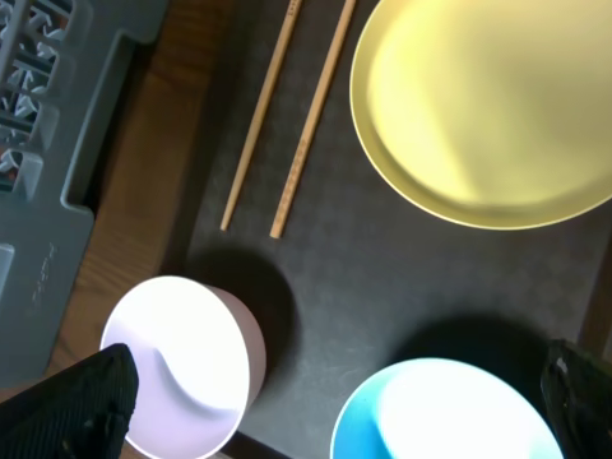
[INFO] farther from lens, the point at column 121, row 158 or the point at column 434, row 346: The point at column 121, row 158
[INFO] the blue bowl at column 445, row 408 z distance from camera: 246 millimetres
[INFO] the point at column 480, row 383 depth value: 225 millimetres
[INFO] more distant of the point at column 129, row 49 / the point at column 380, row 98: The point at column 129, row 49
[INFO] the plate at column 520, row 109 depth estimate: 246 millimetres
